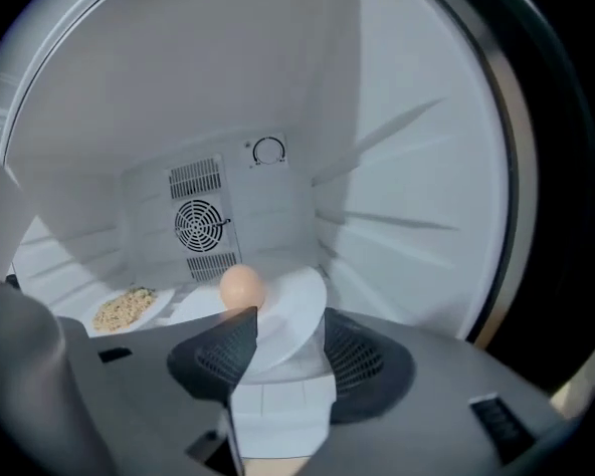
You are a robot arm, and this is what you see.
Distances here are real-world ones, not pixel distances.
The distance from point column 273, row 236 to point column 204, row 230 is 105 millimeters.
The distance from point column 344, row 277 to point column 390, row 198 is 89 millimeters.
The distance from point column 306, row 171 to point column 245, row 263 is 163 millimeters.
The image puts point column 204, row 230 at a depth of 203 millimeters.
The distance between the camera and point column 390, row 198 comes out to 64 millimeters.
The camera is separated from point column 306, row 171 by 196 millimeters.
